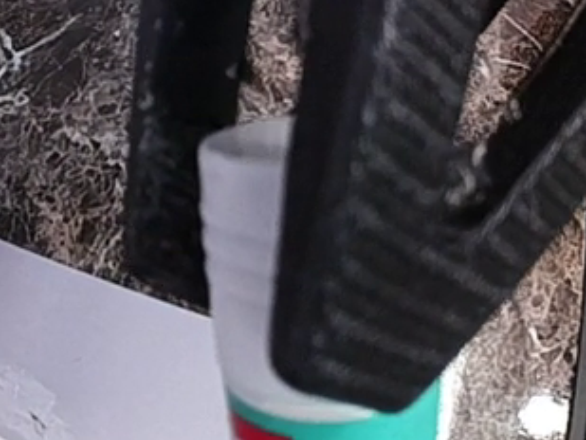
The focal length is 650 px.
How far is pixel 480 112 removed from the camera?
14.18 inches

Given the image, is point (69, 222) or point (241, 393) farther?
point (69, 222)

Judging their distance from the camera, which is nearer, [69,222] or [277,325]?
[277,325]

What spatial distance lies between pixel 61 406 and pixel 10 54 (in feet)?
0.637

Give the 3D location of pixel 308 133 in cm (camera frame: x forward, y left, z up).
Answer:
(4.3, -0.1, 0.6)

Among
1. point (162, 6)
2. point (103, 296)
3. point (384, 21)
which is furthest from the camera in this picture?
point (103, 296)

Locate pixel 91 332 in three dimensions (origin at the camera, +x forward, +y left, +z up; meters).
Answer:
(0.272, 0.087, -0.050)

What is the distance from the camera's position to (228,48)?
62 mm

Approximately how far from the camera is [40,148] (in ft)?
1.007

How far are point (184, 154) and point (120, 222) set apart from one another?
0.245 metres

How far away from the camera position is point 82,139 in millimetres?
313

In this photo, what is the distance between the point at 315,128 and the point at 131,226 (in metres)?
0.030

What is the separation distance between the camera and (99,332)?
27.2 centimetres

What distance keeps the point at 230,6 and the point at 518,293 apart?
287 mm

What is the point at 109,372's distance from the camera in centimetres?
26.5

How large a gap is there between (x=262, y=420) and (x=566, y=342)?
291mm

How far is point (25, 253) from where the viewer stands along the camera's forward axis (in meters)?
0.282

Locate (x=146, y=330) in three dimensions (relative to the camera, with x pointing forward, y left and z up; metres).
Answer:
(0.276, 0.063, -0.049)

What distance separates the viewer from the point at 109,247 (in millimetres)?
293

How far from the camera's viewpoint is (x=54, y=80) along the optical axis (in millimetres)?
325

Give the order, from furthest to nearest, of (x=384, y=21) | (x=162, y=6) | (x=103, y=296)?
(x=103, y=296) → (x=162, y=6) → (x=384, y=21)

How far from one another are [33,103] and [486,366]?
0.262 metres
